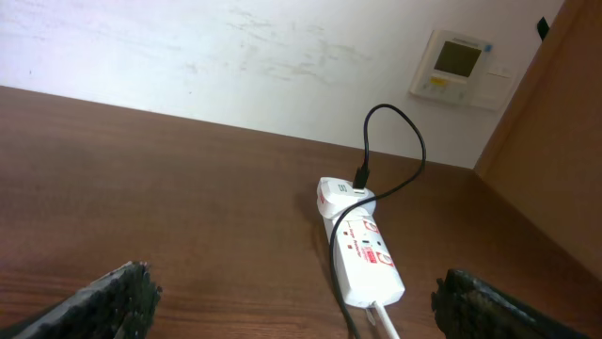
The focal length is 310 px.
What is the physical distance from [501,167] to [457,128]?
0.414 ft

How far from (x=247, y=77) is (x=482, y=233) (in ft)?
1.59

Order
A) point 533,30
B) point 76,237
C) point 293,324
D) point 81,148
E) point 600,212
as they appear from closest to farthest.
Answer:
point 293,324 → point 76,237 → point 81,148 → point 600,212 → point 533,30

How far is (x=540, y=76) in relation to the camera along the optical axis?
1.980 feet

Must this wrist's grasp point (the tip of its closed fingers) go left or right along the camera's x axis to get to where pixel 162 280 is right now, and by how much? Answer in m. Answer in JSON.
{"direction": "left", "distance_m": 0.124}

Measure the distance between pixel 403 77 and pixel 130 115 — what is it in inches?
20.52

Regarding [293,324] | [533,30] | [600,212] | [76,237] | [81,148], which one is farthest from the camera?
[533,30]

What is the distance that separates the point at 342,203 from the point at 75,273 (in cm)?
28.6

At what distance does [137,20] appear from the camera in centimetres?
50.3

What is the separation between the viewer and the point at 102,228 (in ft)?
1.02

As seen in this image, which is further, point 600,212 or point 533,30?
point 533,30

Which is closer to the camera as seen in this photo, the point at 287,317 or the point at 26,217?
the point at 287,317

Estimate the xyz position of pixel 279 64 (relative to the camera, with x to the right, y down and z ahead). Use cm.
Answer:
(-3.4, -19.2, 56.5)

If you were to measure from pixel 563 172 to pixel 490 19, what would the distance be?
1.018 feet

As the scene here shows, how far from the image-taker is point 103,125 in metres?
0.49

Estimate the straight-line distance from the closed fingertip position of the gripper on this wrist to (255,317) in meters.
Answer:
0.20

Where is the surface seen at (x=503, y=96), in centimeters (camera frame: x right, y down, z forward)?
(44.3, -15.5, 65.2)

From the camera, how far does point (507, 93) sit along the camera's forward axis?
2.131 feet

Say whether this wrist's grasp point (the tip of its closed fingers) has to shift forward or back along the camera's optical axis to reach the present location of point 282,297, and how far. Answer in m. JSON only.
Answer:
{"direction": "forward", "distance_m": 0.199}

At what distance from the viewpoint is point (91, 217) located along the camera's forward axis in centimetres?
32.1

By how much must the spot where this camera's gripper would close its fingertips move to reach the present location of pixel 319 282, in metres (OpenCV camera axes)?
(0.022, 0.085, 0.227)

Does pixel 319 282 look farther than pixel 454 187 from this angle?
No

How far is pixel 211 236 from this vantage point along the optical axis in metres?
0.34

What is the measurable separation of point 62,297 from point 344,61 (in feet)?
1.74

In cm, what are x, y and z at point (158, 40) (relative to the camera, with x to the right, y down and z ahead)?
(-24.0, -21.9, 52.2)

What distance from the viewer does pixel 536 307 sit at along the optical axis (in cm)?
36.8

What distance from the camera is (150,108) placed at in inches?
22.79
